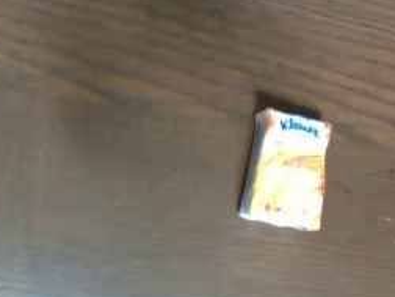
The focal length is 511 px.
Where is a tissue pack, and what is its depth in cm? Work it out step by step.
Position in the image: (287, 170)
Endpoints: (277, 226), (298, 114)
Size in the image = √((298 - 277)² + (226 - 114)²) = 114 px
Real size ≈ 7.5 cm
Distance = focal length · real size / size in the image = 511 · 7.5 / 114 = 33.6 cm
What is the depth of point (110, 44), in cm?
35.3
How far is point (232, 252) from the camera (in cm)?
35.8
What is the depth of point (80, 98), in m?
0.35
